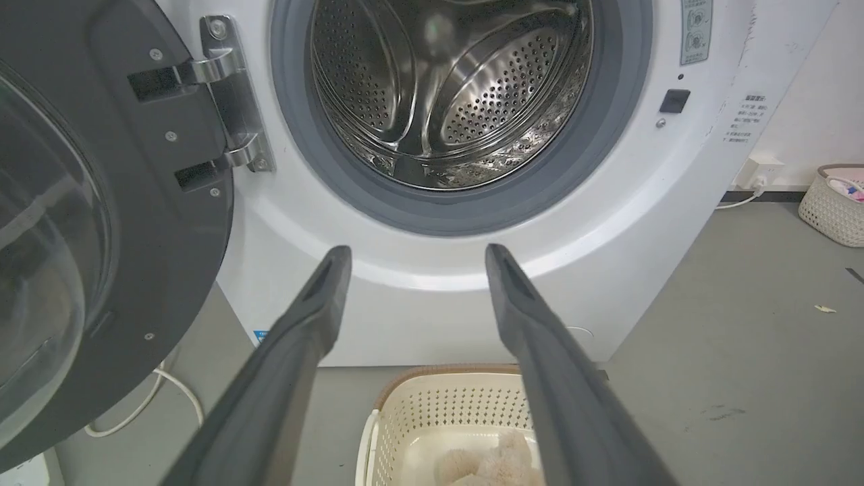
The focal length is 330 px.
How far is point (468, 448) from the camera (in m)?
0.498
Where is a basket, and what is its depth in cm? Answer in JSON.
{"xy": [448, 406], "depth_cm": 49.2}
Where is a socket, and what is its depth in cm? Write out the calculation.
Position in the image: (763, 167)
Endpoints: (748, 189), (770, 156)
Span in pixels = √((770 − 748)² + (189 − 156)²) = 40 px
Actual span ≈ 10.9 cm
Distance = focal length × actual span ÷ span in pixels = 330 × 10.9 ÷ 40 = 89.9 cm
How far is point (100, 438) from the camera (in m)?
0.508
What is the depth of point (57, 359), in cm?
20.1
